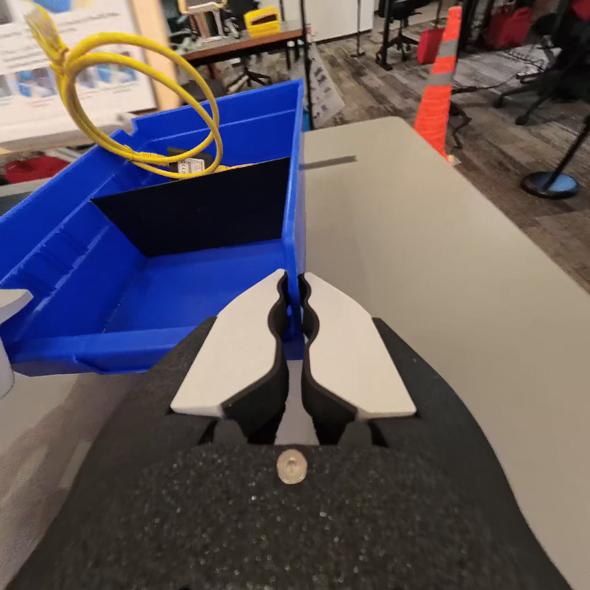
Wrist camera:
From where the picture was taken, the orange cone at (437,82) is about 54.0 inches away.
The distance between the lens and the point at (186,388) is 2.7 inches.
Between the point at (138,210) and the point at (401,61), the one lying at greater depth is the point at (401,61).
